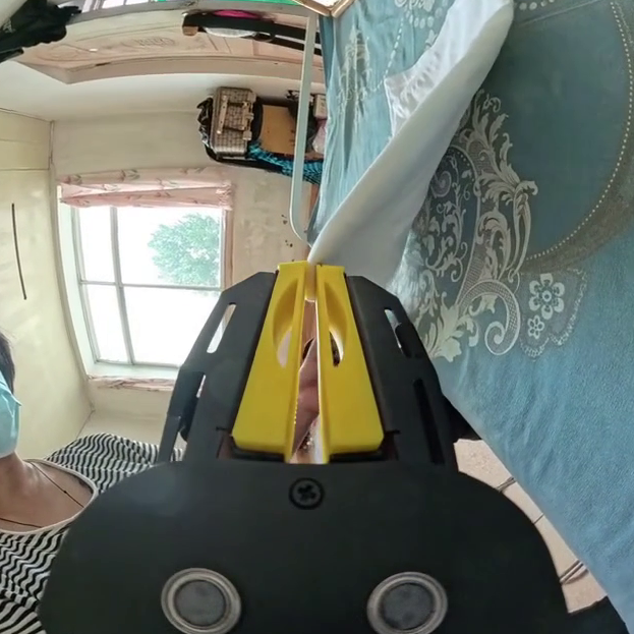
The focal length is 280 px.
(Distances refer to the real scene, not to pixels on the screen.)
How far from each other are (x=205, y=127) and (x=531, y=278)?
3073mm

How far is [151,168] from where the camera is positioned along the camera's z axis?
3118 millimetres

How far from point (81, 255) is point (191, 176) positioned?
2.55 metres

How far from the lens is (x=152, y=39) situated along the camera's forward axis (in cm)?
108.8

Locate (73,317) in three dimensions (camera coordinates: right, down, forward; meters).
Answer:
(-4.224, 0.165, 3.897)

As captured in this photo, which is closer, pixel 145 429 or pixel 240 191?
pixel 240 191

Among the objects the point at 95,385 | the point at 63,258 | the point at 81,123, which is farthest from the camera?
the point at 95,385

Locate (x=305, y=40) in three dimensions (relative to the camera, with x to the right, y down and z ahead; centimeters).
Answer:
(-4.2, -122.0, 87.9)

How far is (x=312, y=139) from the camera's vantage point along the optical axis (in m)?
2.53

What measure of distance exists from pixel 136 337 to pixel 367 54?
5.43 metres

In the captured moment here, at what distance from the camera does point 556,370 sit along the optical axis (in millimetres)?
246

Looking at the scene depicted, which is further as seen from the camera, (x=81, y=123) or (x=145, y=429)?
(x=145, y=429)

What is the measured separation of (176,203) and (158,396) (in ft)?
11.27

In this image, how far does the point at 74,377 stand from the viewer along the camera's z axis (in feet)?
13.22

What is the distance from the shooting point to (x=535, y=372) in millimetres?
273

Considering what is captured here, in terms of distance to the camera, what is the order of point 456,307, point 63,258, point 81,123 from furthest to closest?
point 63,258, point 81,123, point 456,307

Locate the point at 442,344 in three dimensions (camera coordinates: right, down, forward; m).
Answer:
(0.205, 0.049, 0.445)

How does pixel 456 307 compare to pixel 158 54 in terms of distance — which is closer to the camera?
pixel 456 307

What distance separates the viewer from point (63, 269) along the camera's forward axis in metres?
3.47

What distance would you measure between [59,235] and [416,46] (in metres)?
5.17

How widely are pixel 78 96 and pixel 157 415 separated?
5.24 m

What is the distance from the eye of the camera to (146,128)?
2.86 metres

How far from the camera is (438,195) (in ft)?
1.45
